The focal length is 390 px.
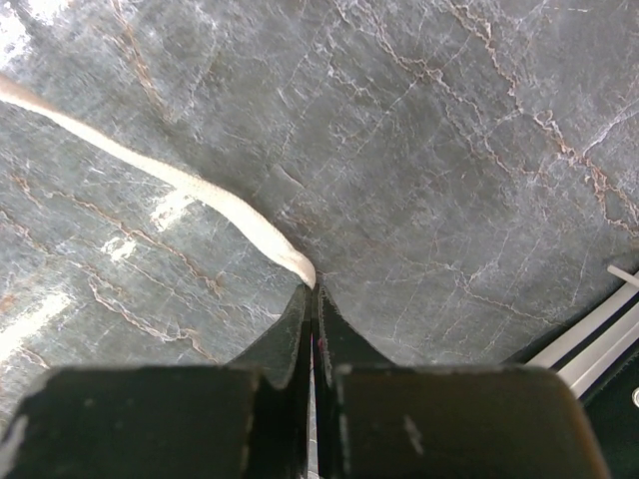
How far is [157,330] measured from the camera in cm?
15.1

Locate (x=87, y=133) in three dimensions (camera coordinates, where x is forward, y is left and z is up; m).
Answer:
(0.117, 0.070, 0.033)

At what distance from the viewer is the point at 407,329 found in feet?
0.55

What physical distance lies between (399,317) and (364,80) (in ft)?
0.31

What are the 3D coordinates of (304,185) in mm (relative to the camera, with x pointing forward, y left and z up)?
(134, 5, 19)

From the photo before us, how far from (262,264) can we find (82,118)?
2.90 inches

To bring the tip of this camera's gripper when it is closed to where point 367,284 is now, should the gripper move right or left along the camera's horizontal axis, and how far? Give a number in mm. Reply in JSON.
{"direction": "right", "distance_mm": 22}

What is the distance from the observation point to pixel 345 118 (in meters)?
0.13

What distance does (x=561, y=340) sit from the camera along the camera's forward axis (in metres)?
0.17

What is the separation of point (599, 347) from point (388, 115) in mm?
133

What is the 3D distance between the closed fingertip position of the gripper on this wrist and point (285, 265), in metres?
0.01

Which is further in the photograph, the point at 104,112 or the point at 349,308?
the point at 349,308

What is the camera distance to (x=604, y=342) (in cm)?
16.2

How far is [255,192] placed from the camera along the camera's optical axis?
13.3cm

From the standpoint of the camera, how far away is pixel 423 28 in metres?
0.12

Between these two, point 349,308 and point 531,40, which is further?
point 349,308

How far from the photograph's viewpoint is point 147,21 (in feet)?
0.35

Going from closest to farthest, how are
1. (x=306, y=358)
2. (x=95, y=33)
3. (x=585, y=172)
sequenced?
(x=306, y=358), (x=95, y=33), (x=585, y=172)

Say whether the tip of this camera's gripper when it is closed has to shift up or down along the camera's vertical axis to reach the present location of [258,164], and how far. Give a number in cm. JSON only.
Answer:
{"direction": "up", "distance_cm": 4.6}

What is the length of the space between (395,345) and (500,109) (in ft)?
0.34

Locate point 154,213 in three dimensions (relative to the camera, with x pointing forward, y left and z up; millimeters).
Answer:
(131, 55, 9)

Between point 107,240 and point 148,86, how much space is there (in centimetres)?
5.4

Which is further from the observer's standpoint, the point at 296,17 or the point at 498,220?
the point at 498,220

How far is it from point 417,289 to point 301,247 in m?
0.05

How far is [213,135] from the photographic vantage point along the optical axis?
123 mm

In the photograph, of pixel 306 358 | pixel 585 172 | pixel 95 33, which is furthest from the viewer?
pixel 585 172

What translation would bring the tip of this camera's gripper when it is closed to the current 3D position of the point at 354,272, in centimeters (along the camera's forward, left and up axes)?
(0.3, -1.6, 0.8)
